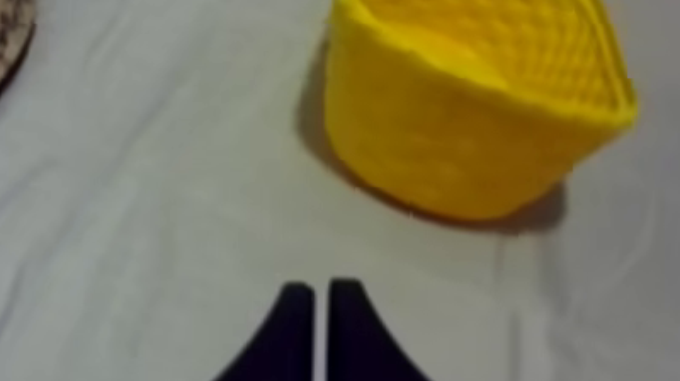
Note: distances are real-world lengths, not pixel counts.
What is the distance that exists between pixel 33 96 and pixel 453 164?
0.782 feet

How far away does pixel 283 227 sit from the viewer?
1.130 ft

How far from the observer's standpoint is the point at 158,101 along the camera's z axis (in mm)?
375

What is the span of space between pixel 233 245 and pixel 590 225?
24.2 centimetres

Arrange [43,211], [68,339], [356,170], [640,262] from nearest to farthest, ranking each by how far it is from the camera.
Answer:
[68,339]
[43,211]
[356,170]
[640,262]

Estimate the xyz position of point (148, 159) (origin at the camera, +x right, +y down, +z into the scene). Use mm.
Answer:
(-103, -17, 345)

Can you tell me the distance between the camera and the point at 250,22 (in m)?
0.454

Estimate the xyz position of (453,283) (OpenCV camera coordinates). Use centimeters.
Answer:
(6.1, 5.0, 35.3)

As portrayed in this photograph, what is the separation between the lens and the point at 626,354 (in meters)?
0.355

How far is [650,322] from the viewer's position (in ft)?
1.243

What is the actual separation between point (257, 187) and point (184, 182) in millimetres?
40

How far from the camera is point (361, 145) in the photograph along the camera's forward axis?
0.357m

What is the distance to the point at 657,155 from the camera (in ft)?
1.689

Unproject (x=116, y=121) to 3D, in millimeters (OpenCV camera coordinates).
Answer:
(-125, -38, 355)

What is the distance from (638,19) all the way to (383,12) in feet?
0.974

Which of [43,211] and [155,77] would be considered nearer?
[43,211]

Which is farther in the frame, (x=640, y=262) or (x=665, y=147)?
(x=665, y=147)

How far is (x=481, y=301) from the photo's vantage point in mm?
351

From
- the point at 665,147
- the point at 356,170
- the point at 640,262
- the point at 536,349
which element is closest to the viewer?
the point at 536,349

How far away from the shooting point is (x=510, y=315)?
35.1 cm

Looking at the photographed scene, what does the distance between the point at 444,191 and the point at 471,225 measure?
0.039 meters

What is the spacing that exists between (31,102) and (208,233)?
13.1 cm

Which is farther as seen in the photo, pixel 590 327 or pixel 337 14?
pixel 590 327
